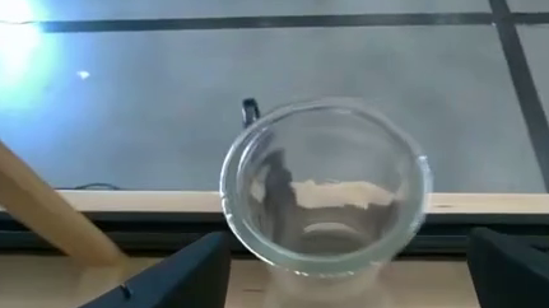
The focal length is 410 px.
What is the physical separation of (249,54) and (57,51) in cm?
78.9

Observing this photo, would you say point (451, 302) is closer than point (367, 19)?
Yes

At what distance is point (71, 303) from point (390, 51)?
151.8 centimetres

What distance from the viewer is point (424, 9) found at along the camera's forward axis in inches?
66.42

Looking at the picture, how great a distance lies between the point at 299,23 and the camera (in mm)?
1723

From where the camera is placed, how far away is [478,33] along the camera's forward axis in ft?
5.142

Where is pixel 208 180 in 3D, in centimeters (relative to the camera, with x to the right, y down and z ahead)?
(-20.3, 8.3, 131.3)

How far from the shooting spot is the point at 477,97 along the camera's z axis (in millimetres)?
1380

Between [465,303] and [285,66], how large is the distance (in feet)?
4.713

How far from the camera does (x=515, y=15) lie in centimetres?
160.4

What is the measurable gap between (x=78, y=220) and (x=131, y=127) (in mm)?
1348

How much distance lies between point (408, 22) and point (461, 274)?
5.325 feet

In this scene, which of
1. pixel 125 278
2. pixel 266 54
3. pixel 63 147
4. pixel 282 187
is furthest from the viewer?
pixel 266 54

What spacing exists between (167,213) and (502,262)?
0.186m

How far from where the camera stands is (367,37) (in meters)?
1.626

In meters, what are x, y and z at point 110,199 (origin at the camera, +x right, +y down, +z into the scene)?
(-0.096, 0.027, 0.250)

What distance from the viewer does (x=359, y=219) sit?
187mm

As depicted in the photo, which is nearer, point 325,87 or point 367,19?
point 325,87

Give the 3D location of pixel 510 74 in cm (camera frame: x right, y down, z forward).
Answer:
(84.7, -28.7, 142.4)

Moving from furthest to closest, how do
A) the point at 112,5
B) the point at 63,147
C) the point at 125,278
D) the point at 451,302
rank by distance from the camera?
1. the point at 112,5
2. the point at 63,147
3. the point at 125,278
4. the point at 451,302

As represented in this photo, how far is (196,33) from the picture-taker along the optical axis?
1.750m

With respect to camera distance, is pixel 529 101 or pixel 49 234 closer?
pixel 49 234

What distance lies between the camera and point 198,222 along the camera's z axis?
0.754 feet
